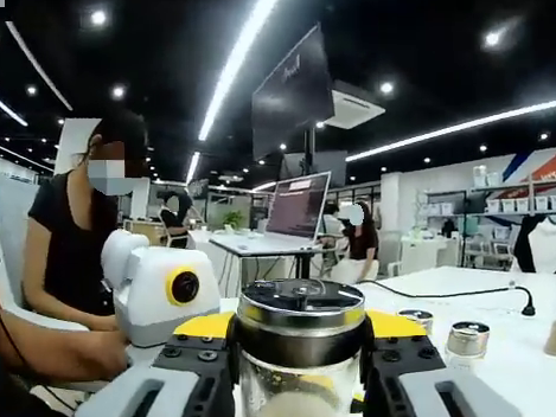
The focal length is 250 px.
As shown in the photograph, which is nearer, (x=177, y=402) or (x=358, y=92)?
(x=177, y=402)

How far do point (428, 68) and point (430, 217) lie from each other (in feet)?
11.26

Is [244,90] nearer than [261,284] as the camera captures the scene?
No

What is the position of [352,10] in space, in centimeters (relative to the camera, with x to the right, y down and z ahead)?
(64.1, -183.1, 169.1)

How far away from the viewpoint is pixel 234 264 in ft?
6.82

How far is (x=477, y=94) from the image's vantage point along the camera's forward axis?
2.42 meters

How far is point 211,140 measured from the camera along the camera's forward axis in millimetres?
5244

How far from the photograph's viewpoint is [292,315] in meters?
0.08

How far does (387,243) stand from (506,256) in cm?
243.9

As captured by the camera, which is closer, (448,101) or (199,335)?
(199,335)

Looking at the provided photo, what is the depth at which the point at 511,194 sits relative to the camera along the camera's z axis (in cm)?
320.2

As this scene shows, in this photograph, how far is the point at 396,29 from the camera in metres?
1.80

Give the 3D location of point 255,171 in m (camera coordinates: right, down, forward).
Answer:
(-0.536, -0.877, 5.859)

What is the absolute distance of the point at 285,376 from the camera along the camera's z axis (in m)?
0.08

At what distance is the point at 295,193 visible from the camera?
923 mm

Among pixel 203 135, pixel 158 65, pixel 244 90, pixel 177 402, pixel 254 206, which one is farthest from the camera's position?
pixel 254 206

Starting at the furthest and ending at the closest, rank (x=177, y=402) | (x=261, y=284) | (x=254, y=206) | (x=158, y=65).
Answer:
(x=254, y=206) → (x=158, y=65) → (x=261, y=284) → (x=177, y=402)

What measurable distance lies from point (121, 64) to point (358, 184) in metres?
5.76

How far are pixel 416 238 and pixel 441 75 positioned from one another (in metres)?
2.42

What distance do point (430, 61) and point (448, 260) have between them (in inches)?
117.90

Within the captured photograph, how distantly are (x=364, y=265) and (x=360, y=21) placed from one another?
7.742 feet

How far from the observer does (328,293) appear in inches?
4.05

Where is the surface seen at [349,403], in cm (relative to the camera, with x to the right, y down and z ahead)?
(3.1, 9.4, 8.9)
